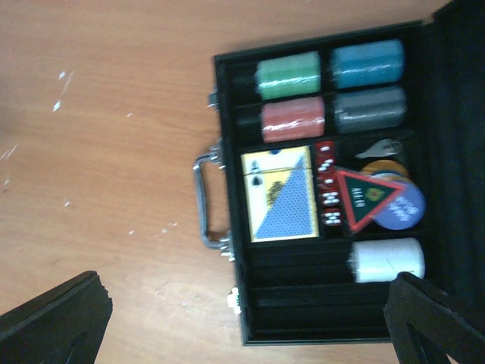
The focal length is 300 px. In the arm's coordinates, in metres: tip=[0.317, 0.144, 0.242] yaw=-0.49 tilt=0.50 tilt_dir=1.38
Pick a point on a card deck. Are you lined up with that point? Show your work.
Card deck: pixel (280, 194)
Where the gripper would land: (280, 220)
Offset right in the image ≈ 0.000 m
Offset up in the image ≈ 0.025 m
Image right, in the arm's axes = (cos(yaw), sin(yaw)) = (cos(-0.49), sin(-0.49)) = (0.882, -0.471)
Image up, in the arm's axes = (-sin(yaw), cos(yaw)) = (0.471, 0.882)
Move = offset right * image right + offset up * image up = 0.000 * (0.882, -0.471) + 0.025 * (0.471, 0.882) = (0.012, 0.022) m
New position = tip + move = (0.317, 0.144) + (0.012, 0.022) = (0.329, 0.166) m
Length of the move = sqrt(0.012^2 + 0.022^2) = 0.025 m
Lined up (within 0.02 m)? 0.025 >= 0.02, so no
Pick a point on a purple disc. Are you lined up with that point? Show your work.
Purple disc: pixel (408, 211)
Where the gripper would land: (280, 220)
Offset right in the image ≈ 0.121 m
Offset up in the image ≈ 0.010 m
Image right, in the arm's axes = (cos(yaw), sin(yaw)) = (cos(-0.49), sin(-0.49)) = (0.882, -0.471)
Image up, in the arm's axes = (-sin(yaw), cos(yaw)) = (0.471, 0.882)
Move = offset right * image right + offset up * image up = 0.121 * (0.882, -0.471) + 0.010 * (0.471, 0.882) = (0.111, -0.048) m
New position = tip + move = (0.317, 0.144) + (0.111, -0.048) = (0.428, 0.096) m
Length of the move = sqrt(0.111^2 + (-0.048)^2) = 0.121 m
Lined up (within 0.02 m)? 0.121 >= 0.02, so no
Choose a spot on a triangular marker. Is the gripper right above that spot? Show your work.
Triangular marker: pixel (364, 199)
Where the gripper would land: (280, 220)
Offset right in the image ≈ 0.080 m
Offset up in the image ≈ 0.021 m
Image right, in the arm's axes = (cos(yaw), sin(yaw)) = (cos(-0.49), sin(-0.49)) = (0.882, -0.471)
Image up, in the arm's axes = (-sin(yaw), cos(yaw)) = (0.471, 0.882)
Move = offset right * image right + offset up * image up = 0.080 * (0.882, -0.471) + 0.021 * (0.471, 0.882) = (0.080, -0.019) m
New position = tip + move = (0.317, 0.144) + (0.080, -0.019) = (0.397, 0.125) m
Length of the move = sqrt(0.080^2 + (-0.019)^2) = 0.082 m
Lined up (within 0.02 m)? 0.082 >= 0.02, so no
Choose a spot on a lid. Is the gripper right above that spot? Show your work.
Lid: pixel (455, 114)
Where the gripper would land: (280, 220)
Offset right in the image ≈ 0.154 m
Offset up in the image ≈ 0.098 m
Image right, in the arm's axes = (cos(yaw), sin(yaw)) = (cos(-0.49), sin(-0.49)) = (0.882, -0.471)
Image up, in the arm's axes = (-sin(yaw), cos(yaw)) = (0.471, 0.882)
Move = offset right * image right + offset up * image up = 0.154 * (0.882, -0.471) + 0.098 * (0.471, 0.882) = (0.182, 0.014) m
New position = tip + move = (0.317, 0.144) + (0.182, 0.014) = (0.499, 0.158) m
Length of the move = sqrt(0.182^2 + 0.014^2) = 0.183 m
Lined up (within 0.02 m)? 0.183 >= 0.02, so no
